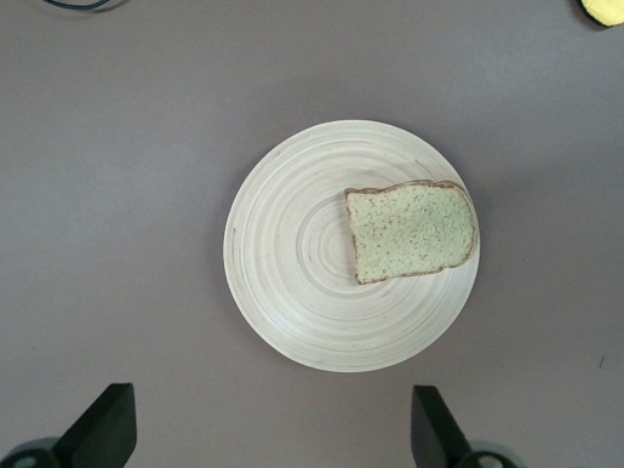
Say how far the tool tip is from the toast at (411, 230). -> 16.5 inches
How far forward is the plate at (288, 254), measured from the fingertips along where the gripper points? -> 16.6 inches
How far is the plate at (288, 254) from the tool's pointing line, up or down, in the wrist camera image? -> 0.1 inches up
